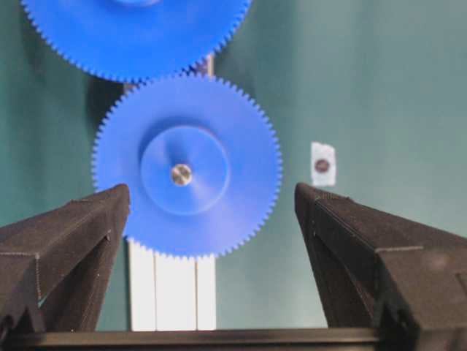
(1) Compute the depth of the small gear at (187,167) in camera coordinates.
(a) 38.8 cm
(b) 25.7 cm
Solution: b
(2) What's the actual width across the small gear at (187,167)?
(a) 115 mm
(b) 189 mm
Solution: a
